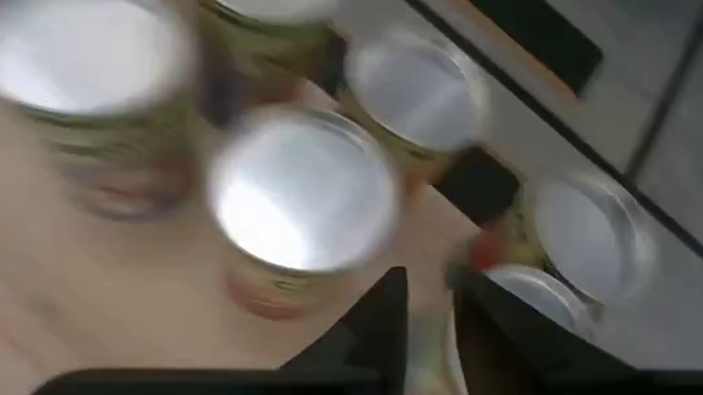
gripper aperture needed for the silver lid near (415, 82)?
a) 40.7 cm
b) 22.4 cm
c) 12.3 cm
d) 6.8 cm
d)
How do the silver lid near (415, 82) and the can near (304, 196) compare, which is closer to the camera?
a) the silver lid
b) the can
b)
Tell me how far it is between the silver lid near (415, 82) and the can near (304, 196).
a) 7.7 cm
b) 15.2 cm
a)
